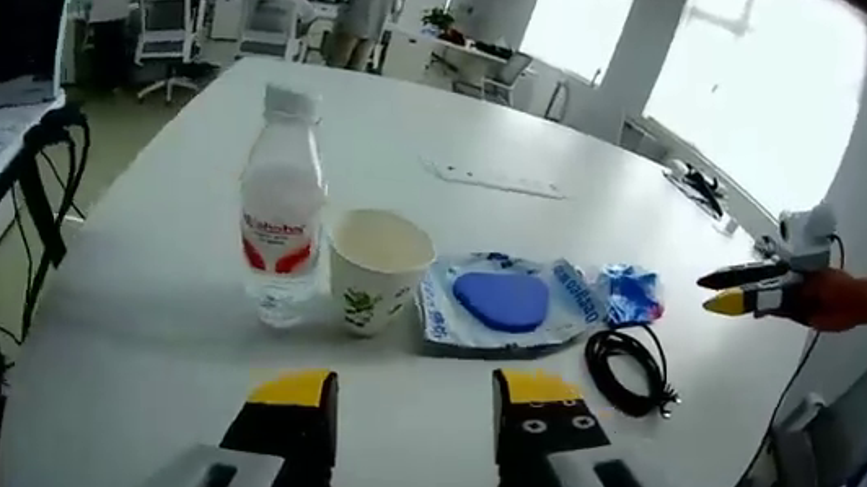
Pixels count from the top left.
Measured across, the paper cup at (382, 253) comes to 0.061 m.
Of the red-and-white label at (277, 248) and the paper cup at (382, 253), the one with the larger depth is the paper cup.
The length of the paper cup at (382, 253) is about 0.089 m.
